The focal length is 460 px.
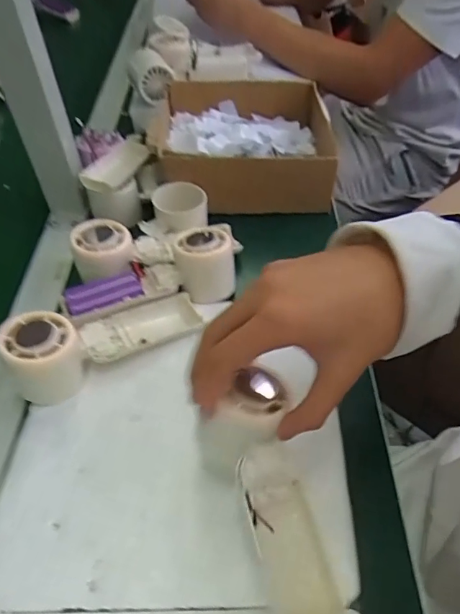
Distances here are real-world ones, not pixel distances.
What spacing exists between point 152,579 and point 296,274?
0.216 m

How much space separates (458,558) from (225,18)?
0.855 m

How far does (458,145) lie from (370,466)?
31.02 inches

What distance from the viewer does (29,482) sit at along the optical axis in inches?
13.12

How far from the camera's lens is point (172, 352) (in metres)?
0.425

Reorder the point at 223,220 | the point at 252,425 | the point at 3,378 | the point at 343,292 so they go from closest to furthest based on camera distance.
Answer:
the point at 343,292 < the point at 252,425 < the point at 3,378 < the point at 223,220

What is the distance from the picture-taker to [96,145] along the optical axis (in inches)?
23.01

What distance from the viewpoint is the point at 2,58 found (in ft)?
1.540

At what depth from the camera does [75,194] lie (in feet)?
1.836

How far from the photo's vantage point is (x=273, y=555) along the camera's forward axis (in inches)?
10.51

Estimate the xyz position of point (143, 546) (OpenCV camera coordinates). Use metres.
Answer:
(-0.059, 0.163, 0.302)

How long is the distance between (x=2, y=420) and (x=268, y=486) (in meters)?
0.230

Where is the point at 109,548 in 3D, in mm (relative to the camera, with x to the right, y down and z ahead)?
(-82, 164, 301)

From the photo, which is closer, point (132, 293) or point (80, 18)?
point (132, 293)

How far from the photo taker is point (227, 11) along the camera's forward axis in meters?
0.818

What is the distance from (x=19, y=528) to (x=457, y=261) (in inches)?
13.07

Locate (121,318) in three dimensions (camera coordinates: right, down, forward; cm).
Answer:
(-9.6, 1.3, 42.7)

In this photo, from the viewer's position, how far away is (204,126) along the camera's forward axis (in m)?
0.623

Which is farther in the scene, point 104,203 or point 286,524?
point 104,203

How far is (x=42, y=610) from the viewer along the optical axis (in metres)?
0.275

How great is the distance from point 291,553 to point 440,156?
895mm

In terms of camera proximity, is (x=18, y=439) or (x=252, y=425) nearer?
(x=252, y=425)

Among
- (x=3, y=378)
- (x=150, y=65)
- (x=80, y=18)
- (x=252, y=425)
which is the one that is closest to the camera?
(x=252, y=425)
